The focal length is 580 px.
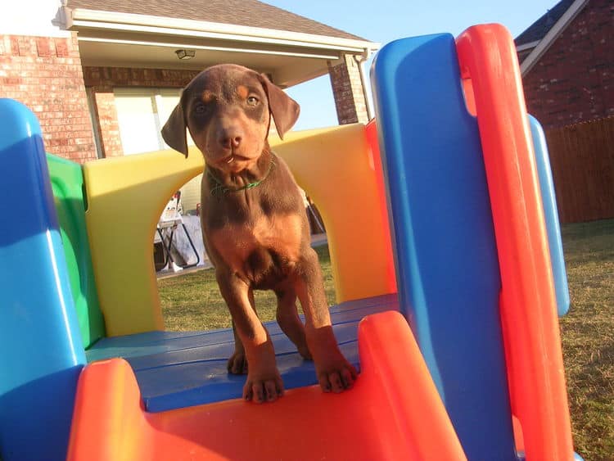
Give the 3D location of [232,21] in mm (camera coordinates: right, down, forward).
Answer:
(-1627, -4584, 12828)

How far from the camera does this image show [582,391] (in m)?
3.52

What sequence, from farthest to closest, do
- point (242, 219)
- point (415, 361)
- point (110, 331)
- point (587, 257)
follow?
point (587, 257), point (110, 331), point (242, 219), point (415, 361)

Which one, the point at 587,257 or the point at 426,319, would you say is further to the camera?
the point at 587,257

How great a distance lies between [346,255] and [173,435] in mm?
2263

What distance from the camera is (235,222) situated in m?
2.25

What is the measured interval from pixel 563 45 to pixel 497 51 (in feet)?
61.4

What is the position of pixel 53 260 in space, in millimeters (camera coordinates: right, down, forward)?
(-961, 115, 2215)

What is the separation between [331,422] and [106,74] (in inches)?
493

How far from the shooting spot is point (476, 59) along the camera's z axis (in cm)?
204

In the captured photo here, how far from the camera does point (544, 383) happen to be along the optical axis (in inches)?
78.4

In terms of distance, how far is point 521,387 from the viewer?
2.05 meters

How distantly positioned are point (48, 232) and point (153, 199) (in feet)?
5.61

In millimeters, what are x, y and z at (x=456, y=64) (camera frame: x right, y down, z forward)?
(557, -619, 2178)

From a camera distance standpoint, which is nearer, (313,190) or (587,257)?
(313,190)

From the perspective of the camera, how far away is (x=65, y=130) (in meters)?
9.30

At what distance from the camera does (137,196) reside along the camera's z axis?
3916 millimetres

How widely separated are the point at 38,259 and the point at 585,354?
367 centimetres

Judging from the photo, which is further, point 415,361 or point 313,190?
point 313,190

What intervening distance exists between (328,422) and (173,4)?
12.8 m

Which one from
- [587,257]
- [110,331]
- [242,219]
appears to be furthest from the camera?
[587,257]

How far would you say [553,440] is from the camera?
1993 mm

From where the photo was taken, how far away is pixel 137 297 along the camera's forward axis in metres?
3.89
